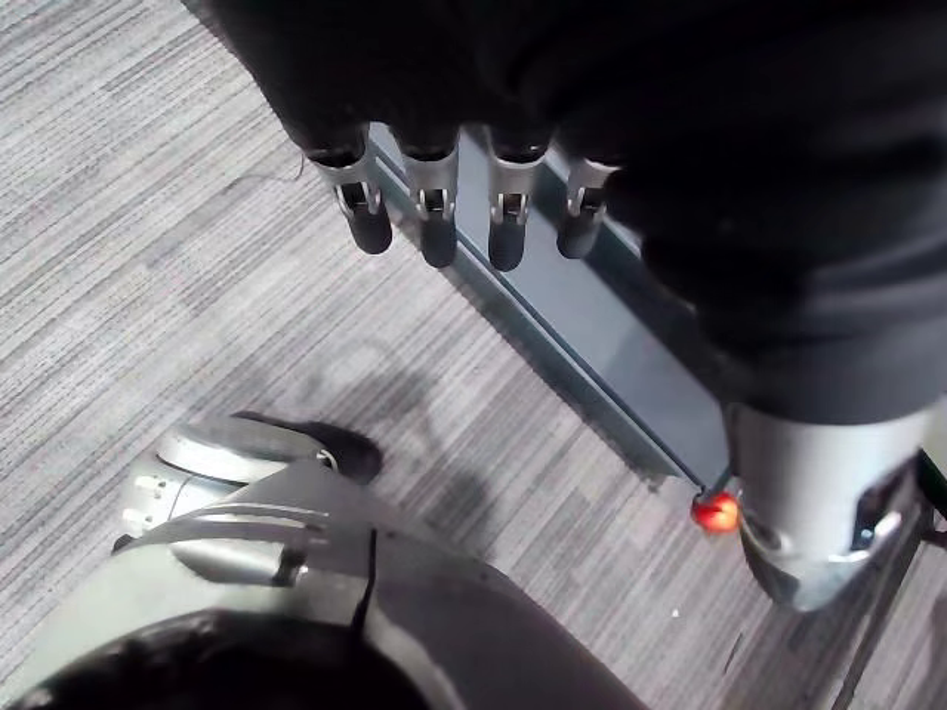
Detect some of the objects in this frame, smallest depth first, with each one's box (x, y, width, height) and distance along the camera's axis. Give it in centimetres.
1. gray metal shelf: [371, 126, 356, 364]; 51.9 cm
2. red ball: [691, 493, 49, 41]; 61.3 cm

